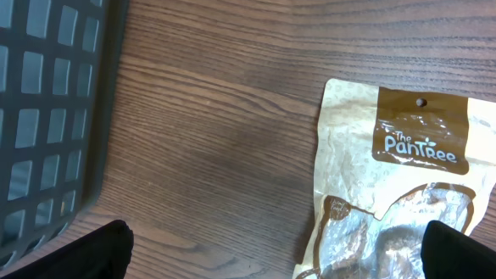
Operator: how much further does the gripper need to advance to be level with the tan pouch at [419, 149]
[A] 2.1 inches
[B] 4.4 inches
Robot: B
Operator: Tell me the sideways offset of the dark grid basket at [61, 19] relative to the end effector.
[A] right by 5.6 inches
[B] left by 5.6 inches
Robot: B
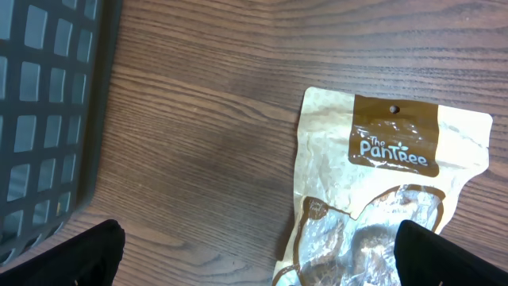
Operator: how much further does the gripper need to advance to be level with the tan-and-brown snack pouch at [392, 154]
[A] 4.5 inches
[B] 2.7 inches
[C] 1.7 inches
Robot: A
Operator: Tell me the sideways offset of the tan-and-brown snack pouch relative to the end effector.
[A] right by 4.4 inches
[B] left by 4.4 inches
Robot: A
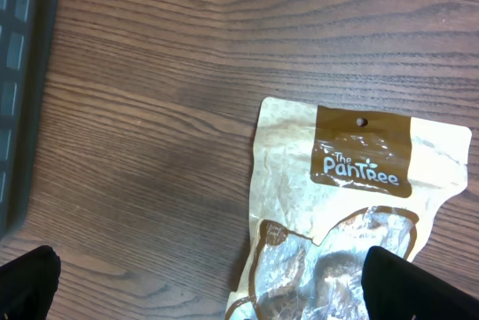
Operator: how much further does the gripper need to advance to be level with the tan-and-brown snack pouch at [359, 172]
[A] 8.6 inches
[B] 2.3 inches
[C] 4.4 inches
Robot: C
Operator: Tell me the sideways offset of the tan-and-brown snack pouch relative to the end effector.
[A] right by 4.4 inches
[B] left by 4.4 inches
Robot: A
